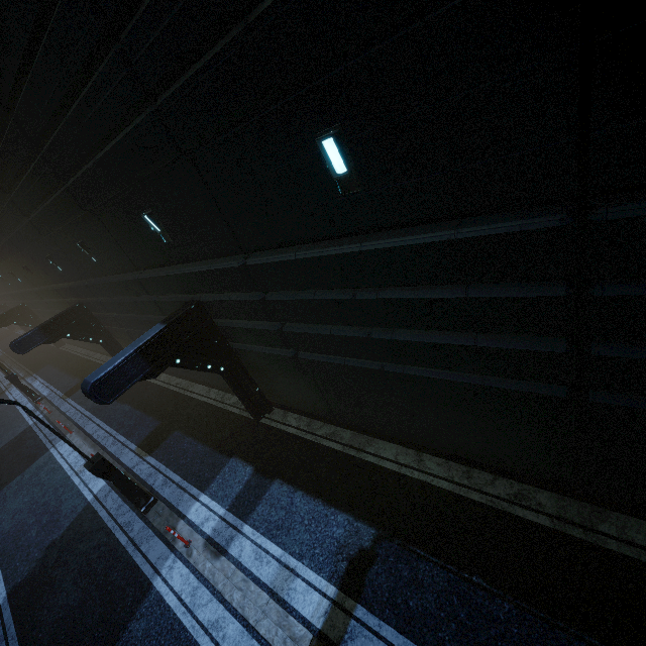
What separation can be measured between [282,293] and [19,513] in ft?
48.7

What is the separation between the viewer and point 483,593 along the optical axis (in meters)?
5.80

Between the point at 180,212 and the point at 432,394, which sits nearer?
the point at 432,394

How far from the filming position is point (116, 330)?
56.7ft

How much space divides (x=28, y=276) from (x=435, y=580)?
91.5ft

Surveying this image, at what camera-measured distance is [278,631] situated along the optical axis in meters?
6.49

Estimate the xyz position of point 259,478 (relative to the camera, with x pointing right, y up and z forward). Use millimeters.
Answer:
(-1892, -4677, 9688)

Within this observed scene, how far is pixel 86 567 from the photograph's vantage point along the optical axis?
31.2 ft

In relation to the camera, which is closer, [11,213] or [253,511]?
[253,511]

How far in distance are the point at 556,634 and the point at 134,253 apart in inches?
523

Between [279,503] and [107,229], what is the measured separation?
9.97 meters

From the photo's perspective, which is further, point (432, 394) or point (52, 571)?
point (52, 571)

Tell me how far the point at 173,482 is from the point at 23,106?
11.4m

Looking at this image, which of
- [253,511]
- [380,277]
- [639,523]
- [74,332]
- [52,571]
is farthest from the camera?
[74,332]

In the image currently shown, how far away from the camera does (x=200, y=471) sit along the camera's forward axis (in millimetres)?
10859

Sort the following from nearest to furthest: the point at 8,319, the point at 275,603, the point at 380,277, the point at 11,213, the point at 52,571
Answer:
the point at 380,277, the point at 275,603, the point at 52,571, the point at 11,213, the point at 8,319

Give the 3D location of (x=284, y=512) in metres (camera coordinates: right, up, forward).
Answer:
(-1.03, -5.00, 8.53)

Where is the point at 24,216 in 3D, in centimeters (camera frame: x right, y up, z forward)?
(-1250, 446, 1353)

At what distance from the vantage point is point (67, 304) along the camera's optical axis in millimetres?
19750

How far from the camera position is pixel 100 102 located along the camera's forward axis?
252 inches

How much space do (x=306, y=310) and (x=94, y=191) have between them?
698cm

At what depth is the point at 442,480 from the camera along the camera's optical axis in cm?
763

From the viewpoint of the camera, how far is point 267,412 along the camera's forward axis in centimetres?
1180
